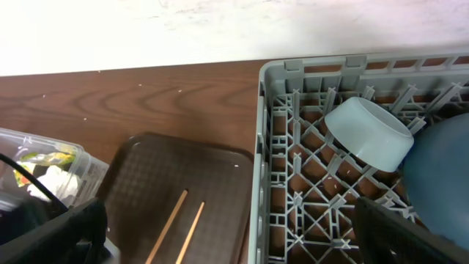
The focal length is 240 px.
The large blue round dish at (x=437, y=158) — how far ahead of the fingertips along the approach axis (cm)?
17.9 cm.

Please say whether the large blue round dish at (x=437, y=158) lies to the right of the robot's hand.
Yes.

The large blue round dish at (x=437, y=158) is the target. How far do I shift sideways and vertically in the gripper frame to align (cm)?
25.0 cm to the right / 8.0 cm down.

